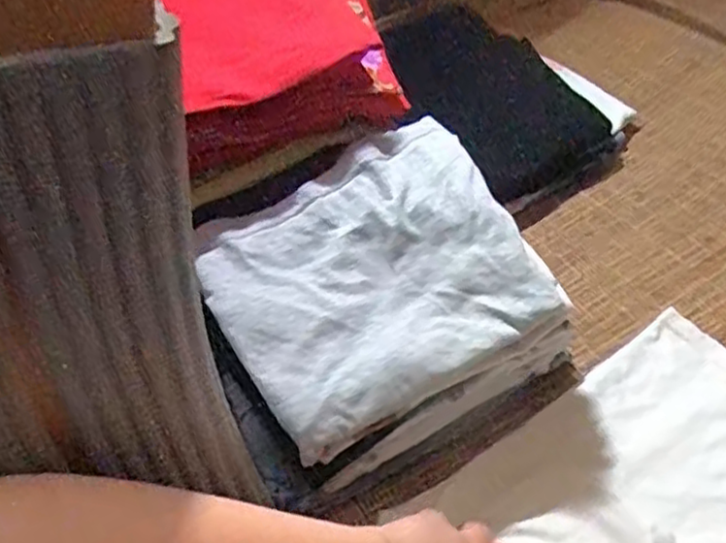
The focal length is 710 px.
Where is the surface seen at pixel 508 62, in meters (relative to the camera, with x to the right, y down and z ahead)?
(0.160, -0.231, 0.787)

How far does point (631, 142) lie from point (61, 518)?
0.69 metres

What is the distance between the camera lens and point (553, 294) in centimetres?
49.6

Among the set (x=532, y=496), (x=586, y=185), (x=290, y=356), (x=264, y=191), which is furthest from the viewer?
(x=586, y=185)

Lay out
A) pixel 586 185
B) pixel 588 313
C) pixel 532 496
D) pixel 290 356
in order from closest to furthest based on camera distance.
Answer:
pixel 290 356 → pixel 532 496 → pixel 588 313 → pixel 586 185

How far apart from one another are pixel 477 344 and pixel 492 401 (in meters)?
0.11

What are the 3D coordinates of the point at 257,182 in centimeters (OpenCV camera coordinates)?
(-8.5, -7.1, 57.1)

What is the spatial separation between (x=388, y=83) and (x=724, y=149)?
0.38m

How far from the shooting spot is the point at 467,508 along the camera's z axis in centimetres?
51.5

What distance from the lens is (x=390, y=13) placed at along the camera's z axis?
0.89m

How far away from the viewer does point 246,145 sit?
21.23 inches

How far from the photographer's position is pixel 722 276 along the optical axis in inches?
25.99

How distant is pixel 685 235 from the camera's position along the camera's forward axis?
0.69 m

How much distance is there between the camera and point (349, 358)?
0.48 m

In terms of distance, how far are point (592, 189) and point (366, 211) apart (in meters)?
0.33

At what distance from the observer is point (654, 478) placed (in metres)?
0.54

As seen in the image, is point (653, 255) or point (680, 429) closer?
point (680, 429)

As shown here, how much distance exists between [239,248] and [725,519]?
1.324 feet

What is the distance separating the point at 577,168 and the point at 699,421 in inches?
12.05

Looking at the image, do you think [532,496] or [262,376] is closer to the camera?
[262,376]

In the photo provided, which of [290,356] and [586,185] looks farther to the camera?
[586,185]

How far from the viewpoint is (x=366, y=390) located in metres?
0.47

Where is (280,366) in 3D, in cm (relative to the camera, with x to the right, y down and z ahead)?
(-5.5, 6.3, 47.5)
